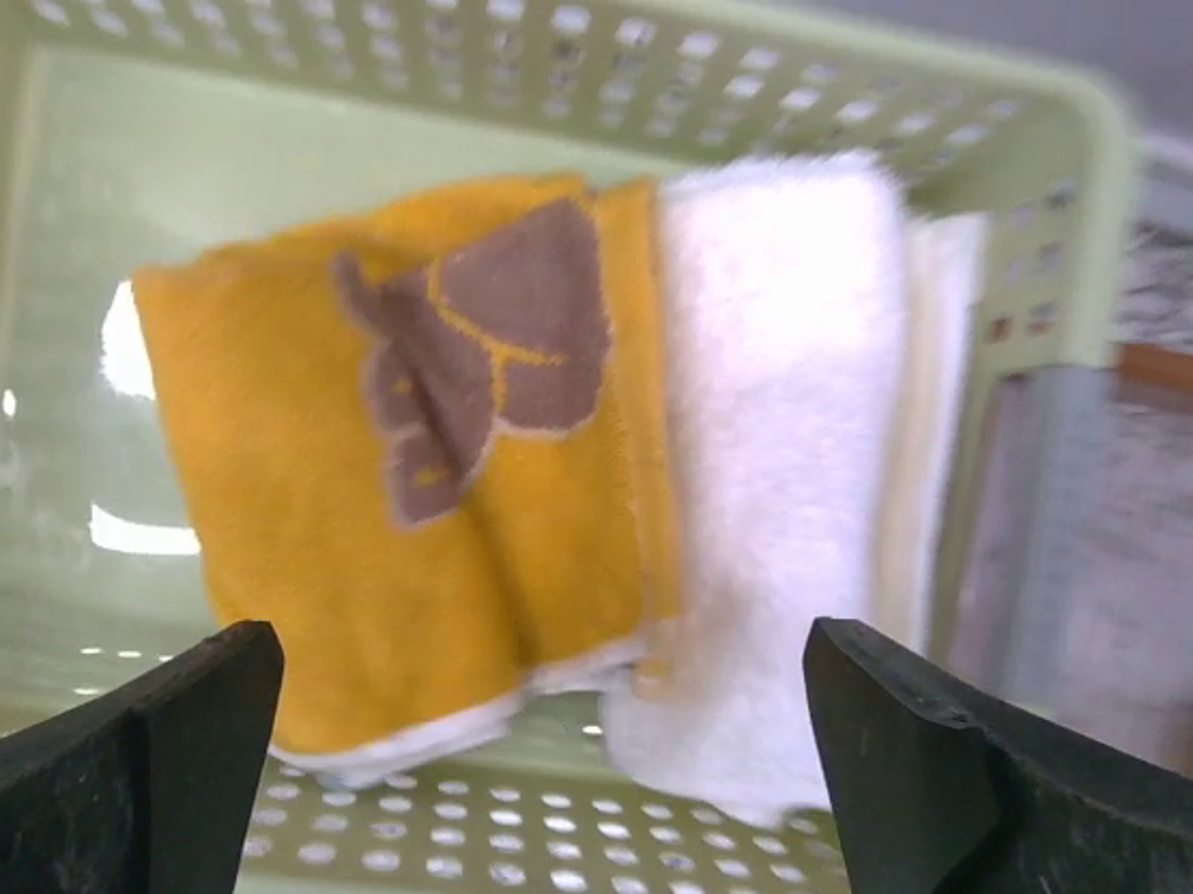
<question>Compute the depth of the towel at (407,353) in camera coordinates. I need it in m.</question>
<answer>About 0.253 metres.</answer>
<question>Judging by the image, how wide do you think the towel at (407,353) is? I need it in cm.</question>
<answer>Approximately 11.9 centimetres.</answer>
